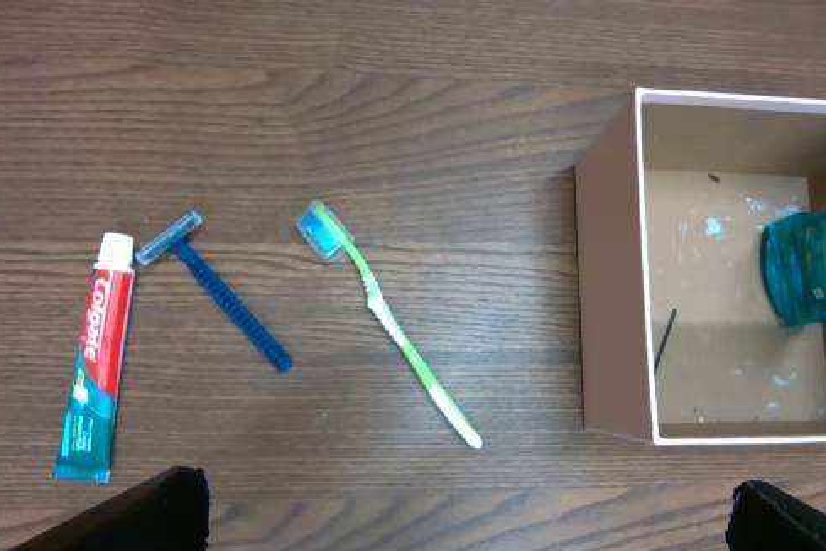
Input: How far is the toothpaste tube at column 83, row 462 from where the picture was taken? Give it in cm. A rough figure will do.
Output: 31cm.
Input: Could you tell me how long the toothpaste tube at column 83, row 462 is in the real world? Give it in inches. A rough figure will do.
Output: 6in.
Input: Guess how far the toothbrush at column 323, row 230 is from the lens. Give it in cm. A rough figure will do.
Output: 35cm.
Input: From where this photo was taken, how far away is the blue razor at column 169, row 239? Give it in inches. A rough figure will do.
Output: 13in.
